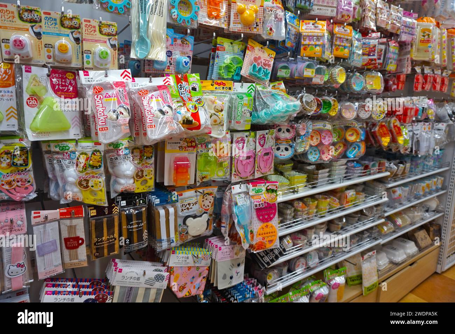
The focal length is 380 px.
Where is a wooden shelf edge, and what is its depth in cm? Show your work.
Location: (358, 288)
Opposite edges: (341, 301), (439, 244)
Size in pixels = sqrt((439 - 341)^2 + (301 - 244)^2) = 113 px
Physical size: about 58.6 cm
Depth = focal length * physical size / size in pixels = 380 * 58.6 / 113 = 197.1 cm
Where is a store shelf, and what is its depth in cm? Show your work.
Location: (333, 239)
Opposite edges: (268, 265), (382, 218)
Size in pixels = sqrt((382 - 268)^2 + (265 - 218)^2) = 123 px
Physical size: about 58.4 cm
Depth = focal length * physical size / size in pixels = 380 * 58.4 / 123 = 180.4 cm
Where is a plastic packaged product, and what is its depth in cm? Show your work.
Location: (369, 273)
Opposite edges: (369, 293), (370, 251)
Size in pixels = sqrt((370 - 369)^2 + (293 - 251)^2) = 42 px
Physical size: about 21.3 cm
Depth = focal length * physical size / size in pixels = 380 * 21.3 / 42 = 192.7 cm
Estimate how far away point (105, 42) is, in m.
1.108
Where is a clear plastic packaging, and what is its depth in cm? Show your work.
Location: (154, 111)
Opposite edges: (139, 79), (166, 138)
Size in pixels = sqrt((166 - 139)^2 + (138 - 79)^2) = 65 px
Physical size: about 19.4 cm
Depth = focal length * physical size / size in pixels = 380 * 19.4 / 65 = 113.4 cm
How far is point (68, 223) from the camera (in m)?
1.125
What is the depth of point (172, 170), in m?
1.251
